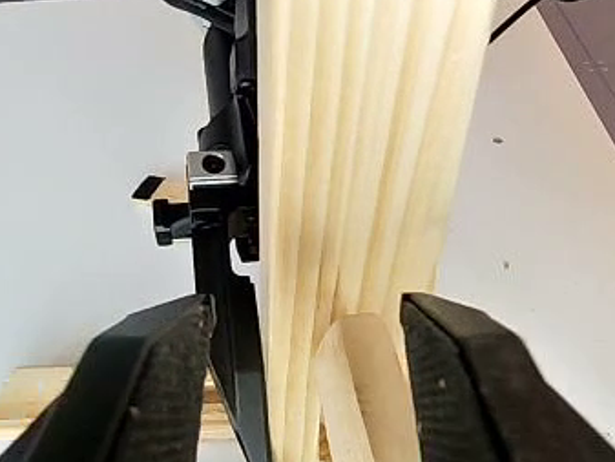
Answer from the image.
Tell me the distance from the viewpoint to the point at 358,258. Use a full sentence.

In this image, the depth of the point at 358,258 is roughly 118 mm.

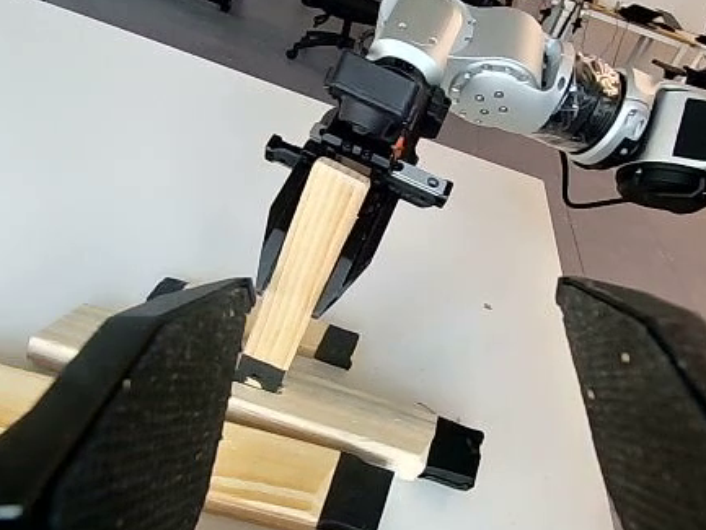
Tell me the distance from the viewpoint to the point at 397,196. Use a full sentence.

In this image, the depth of the point at 397,196 is roughly 267 mm.

